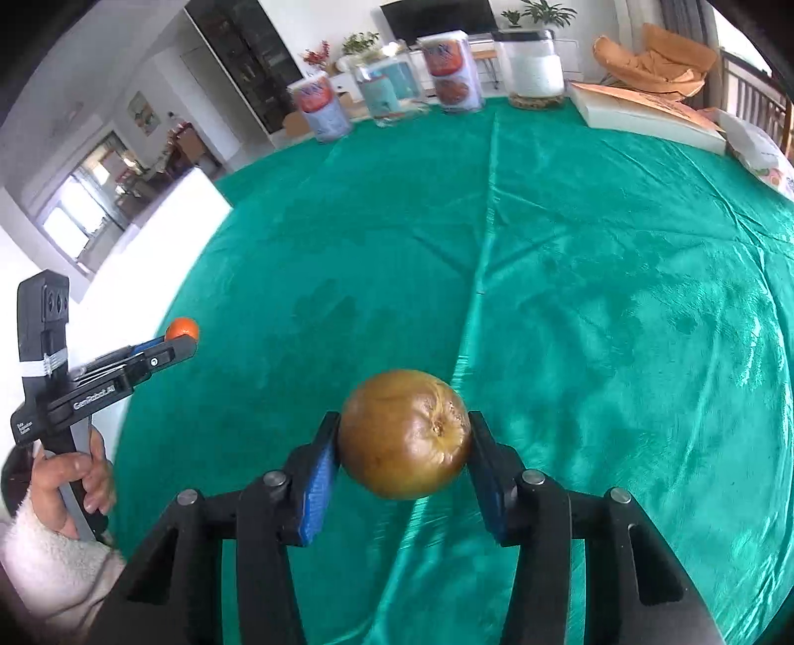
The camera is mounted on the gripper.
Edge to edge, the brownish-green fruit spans 4 cm.
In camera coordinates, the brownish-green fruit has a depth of 8 cm.
